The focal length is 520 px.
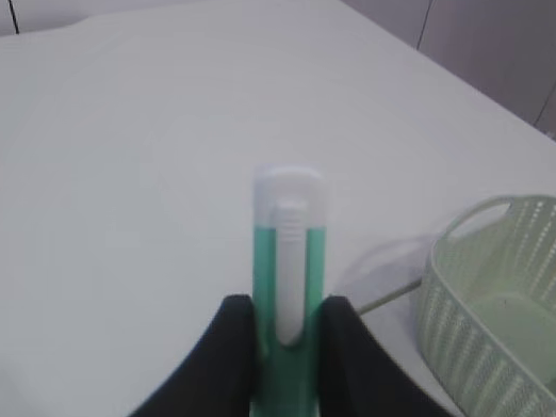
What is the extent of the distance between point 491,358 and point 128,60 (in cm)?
56.9

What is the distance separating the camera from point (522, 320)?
42.4 centimetres

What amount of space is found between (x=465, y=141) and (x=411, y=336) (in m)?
0.30

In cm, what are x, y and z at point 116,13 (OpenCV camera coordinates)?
(-24.1, -29.2, 78.2)

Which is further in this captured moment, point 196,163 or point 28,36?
point 28,36

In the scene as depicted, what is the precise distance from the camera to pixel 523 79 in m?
1.46

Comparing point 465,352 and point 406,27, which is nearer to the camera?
point 465,352

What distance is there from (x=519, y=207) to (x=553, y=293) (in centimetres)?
8.1

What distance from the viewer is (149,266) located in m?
0.44

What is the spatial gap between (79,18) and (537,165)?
2.110ft

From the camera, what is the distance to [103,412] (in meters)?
0.34

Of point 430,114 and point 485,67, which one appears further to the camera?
point 485,67

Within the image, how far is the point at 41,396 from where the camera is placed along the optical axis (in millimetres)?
348

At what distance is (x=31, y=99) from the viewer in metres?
0.60

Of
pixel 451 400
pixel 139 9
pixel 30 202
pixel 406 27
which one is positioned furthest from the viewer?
pixel 406 27

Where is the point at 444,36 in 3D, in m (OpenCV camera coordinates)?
(0.376, -0.387, 1.181)

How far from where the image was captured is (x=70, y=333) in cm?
38.4

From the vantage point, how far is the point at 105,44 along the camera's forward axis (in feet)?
2.33

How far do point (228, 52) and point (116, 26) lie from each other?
0.17 m

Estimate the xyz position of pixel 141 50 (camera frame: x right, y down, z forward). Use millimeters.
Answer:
(-185, -213, 706)

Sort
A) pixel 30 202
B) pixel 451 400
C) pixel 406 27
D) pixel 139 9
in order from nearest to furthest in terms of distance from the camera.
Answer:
pixel 451 400 → pixel 30 202 → pixel 139 9 → pixel 406 27

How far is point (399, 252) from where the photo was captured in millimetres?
472

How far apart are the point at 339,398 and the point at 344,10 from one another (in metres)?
0.86
